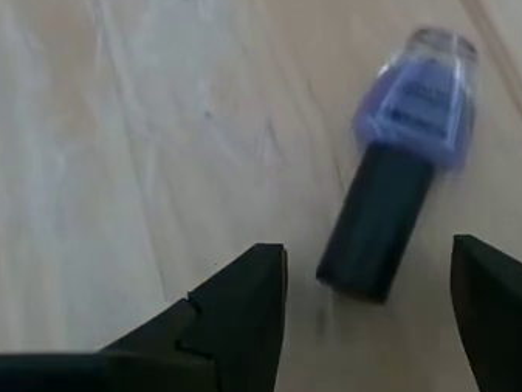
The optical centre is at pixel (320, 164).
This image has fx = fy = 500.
[request] Relative to the camera, what is the 3D location of the purple nail polish bottle? Give three values in inches along the axes x forward, y left, z up.
[reply] (4.3, -0.8, 0.4)
